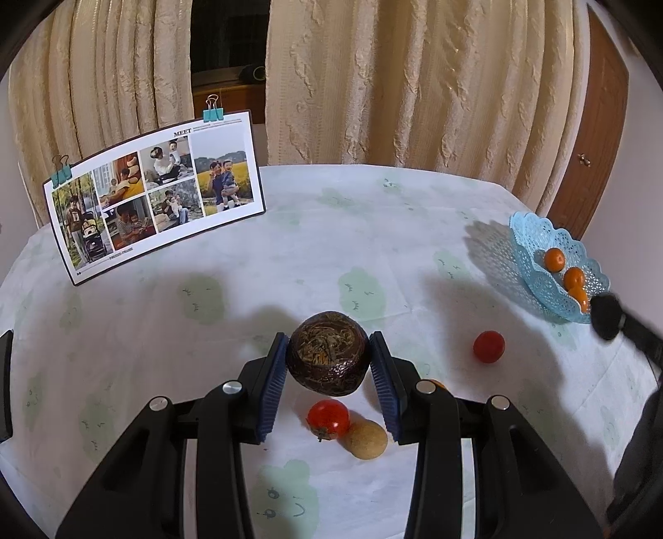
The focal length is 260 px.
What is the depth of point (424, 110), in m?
0.585
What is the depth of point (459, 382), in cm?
17.5
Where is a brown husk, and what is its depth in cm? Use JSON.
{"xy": [328, 353], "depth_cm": 10.3}
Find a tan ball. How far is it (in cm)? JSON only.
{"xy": [367, 439], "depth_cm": 12.8}
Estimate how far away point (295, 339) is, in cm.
11.0
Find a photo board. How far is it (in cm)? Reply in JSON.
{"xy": [153, 191], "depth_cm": 23.8}
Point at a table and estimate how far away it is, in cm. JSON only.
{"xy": [290, 257], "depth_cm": 27.0}
